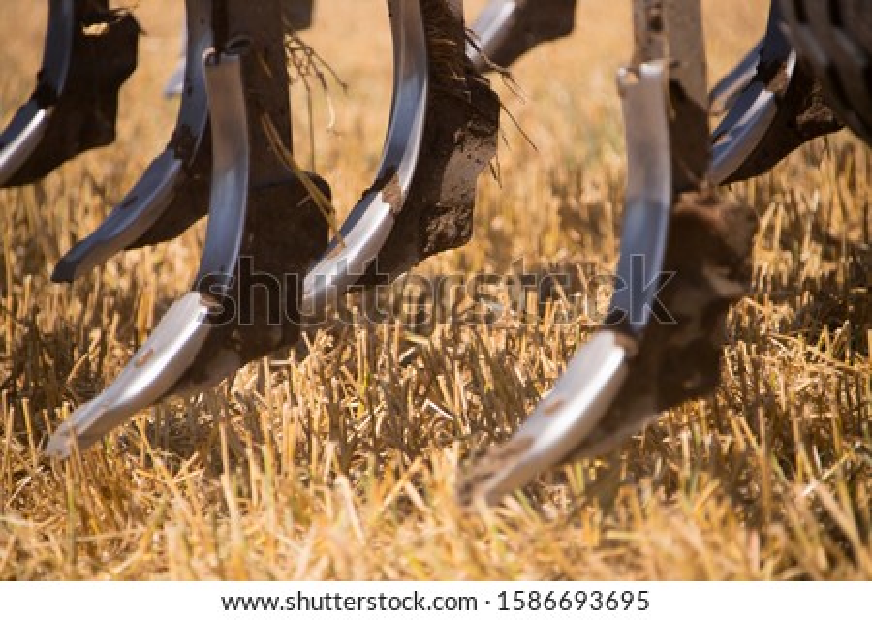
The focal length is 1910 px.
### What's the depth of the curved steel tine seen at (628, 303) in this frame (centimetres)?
About 182.1 cm

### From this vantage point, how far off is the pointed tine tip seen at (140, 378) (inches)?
About 75.1 in

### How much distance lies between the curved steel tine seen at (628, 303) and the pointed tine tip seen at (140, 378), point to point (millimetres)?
About 492 mm

